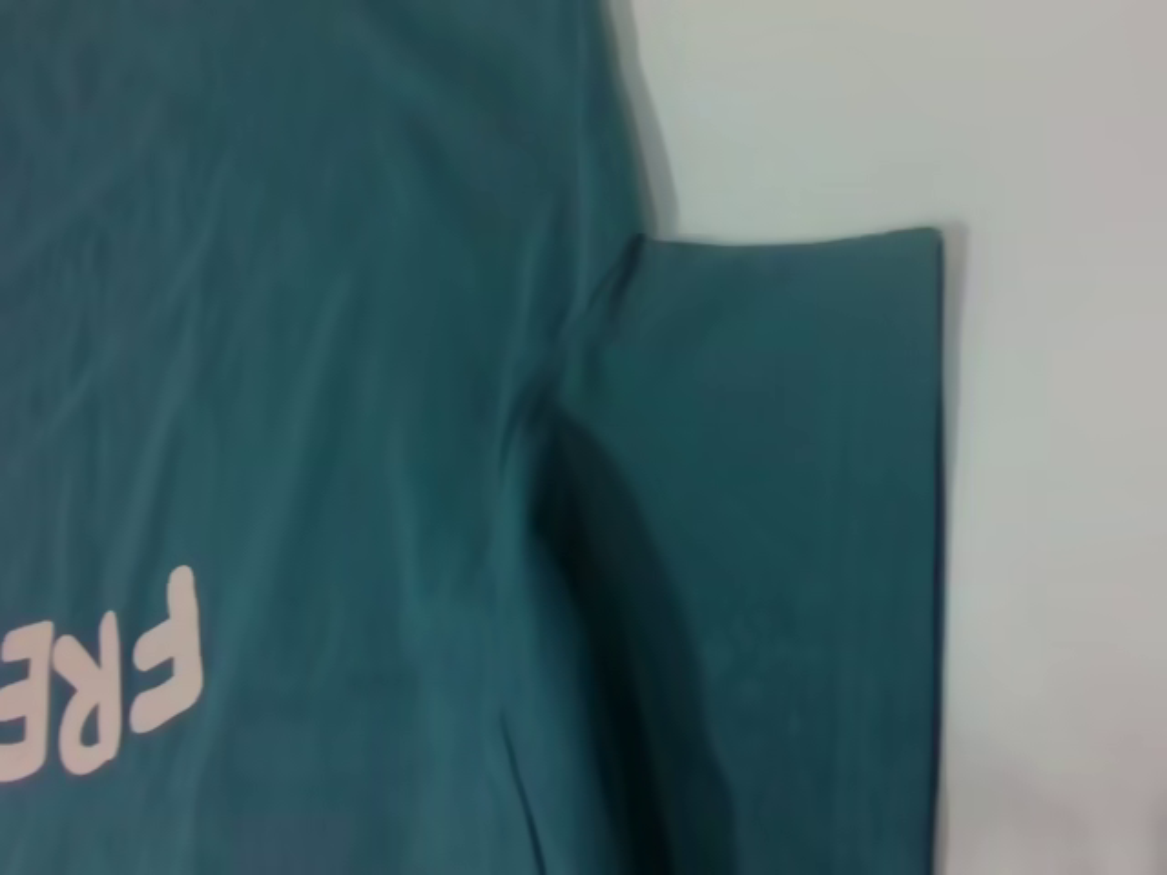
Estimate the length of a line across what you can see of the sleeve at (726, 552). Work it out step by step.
Real span ≈ 9.2 cm
Opposite edges: (560, 552), (939, 552)
Apparent span = 939 - 560 = 379 px
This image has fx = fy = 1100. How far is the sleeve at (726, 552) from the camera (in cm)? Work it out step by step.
Distance = focal length * real span / apparent span = 1100 * 9.2 / 379 = 26.7 cm
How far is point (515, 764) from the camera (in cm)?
26.4
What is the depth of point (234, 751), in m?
0.323
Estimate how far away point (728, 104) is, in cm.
29.8
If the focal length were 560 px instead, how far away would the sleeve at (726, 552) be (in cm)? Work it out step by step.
Distance = focal length * real span / apparent span = 560 * 9.2 / 379 = 13.6 cm
